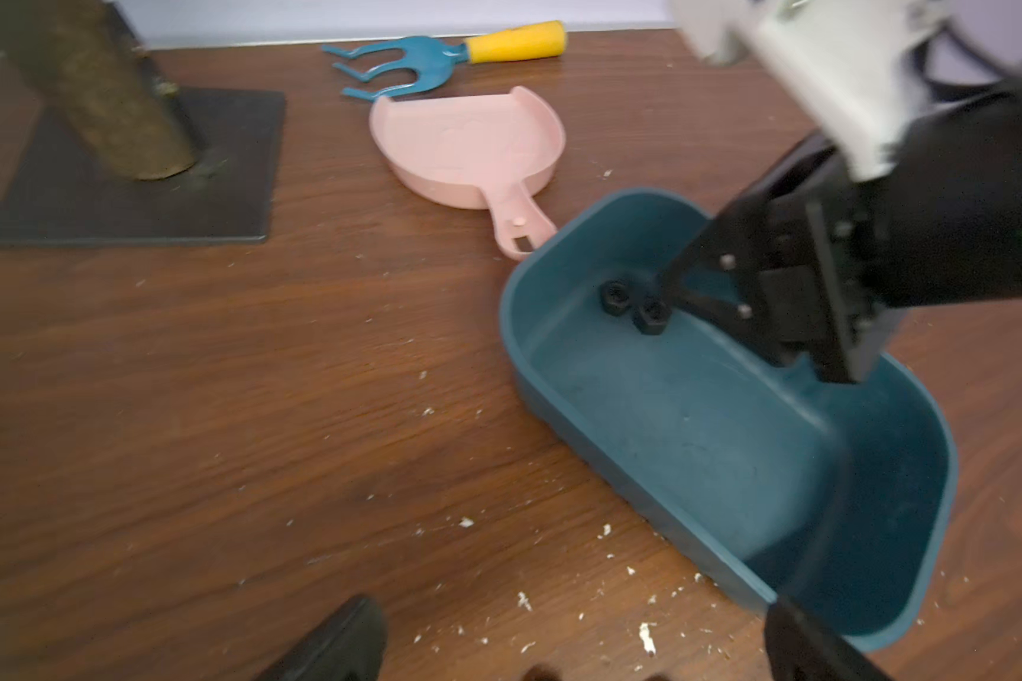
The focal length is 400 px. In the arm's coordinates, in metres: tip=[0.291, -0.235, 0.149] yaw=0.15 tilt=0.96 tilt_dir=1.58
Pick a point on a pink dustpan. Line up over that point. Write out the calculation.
Pink dustpan: at (471, 151)
Spot straight below the gripper: (517, 602)
Gap right in the image ≈ -0.059 m
Gap up in the image ≈ 0.312 m
Image right, in the arm's axes = (cos(yaw), sin(yaw)) = (cos(0.15), sin(0.15)) = (0.989, 0.149)
Image up, in the arm's axes = (-sin(yaw), cos(yaw)) = (-0.149, 0.989)
Move = gap right · image right + gap up · image up = -0.059 · (0.989, 0.149) + 0.312 · (-0.149, 0.989) = (-0.105, 0.300) m
New position = tip + move = (0.291, -0.235) + (-0.105, 0.300) = (0.186, 0.065) m
Length of the move = √((-0.105)² + 0.300²) = 0.318 m
Lined up before moving (within 0.02 m)? 0.318 ≥ 0.02, so no
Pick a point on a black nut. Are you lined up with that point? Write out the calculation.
Black nut: at (613, 292)
Spot straight below the gripper: (517, 602)
Gap right in the image ≈ 0.057 m
Gap up in the image ≈ 0.188 m
Image right, in the arm's axes = (cos(yaw), sin(yaw)) = (cos(0.15), sin(0.15)) = (0.989, 0.149)
Image up, in the arm's axes = (-sin(yaw), cos(yaw)) = (-0.149, 0.989)
Move = gap right · image right + gap up · image up = 0.057 · (0.989, 0.149) + 0.188 · (-0.149, 0.989) = (0.028, 0.194) m
New position = tip + move = (0.291, -0.235) + (0.028, 0.194) = (0.319, -0.041) m
Length of the move = √(0.028² + 0.194²) = 0.196 m
Lined up (within 0.02 m)? 0.196 ≥ 0.02, so no
